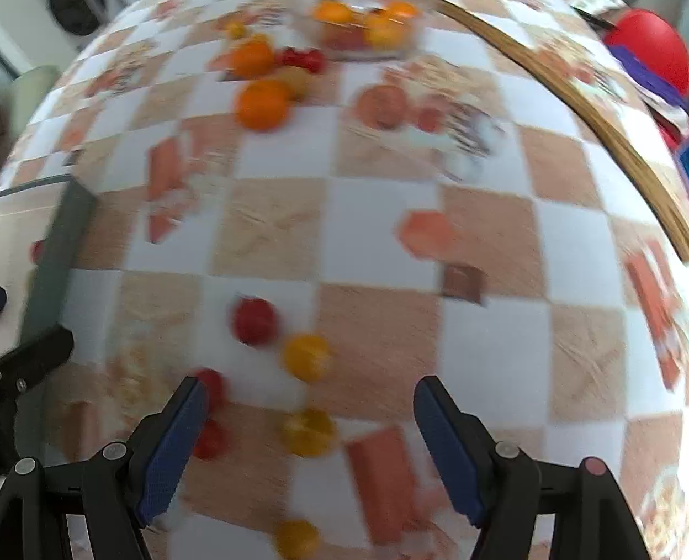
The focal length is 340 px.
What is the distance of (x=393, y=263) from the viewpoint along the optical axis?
17.6cm

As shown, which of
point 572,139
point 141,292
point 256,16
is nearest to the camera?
point 141,292

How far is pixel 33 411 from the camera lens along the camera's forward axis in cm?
14.3

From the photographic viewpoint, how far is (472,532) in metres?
0.126

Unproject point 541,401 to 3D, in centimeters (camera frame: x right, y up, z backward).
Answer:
(10.4, -6.0, -14.6)

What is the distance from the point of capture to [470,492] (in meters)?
0.066

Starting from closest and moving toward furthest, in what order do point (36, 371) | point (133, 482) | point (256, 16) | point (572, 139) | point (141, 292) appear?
point (133, 482) → point (36, 371) → point (141, 292) → point (572, 139) → point (256, 16)

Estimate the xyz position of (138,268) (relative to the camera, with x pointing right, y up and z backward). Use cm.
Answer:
(-12.8, 0.8, -18.5)

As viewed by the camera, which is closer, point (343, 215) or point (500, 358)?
point (500, 358)

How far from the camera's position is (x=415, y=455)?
14.3 centimetres

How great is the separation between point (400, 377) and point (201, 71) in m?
0.306

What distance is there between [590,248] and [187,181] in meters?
0.266

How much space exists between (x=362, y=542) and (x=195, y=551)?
0.091 m

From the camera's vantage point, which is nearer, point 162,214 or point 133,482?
point 133,482

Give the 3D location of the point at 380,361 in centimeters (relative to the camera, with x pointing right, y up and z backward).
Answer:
(1.8, -3.9, -16.0)

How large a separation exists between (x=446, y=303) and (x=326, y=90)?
6.93 inches

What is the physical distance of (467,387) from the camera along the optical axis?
0.500 feet

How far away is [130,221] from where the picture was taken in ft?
0.653

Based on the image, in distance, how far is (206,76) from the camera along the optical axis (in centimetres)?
25.0

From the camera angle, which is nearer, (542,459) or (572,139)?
(542,459)

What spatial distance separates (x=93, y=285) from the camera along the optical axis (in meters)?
0.184

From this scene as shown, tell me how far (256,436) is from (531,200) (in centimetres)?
20.7

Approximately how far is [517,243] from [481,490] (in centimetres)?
14.9
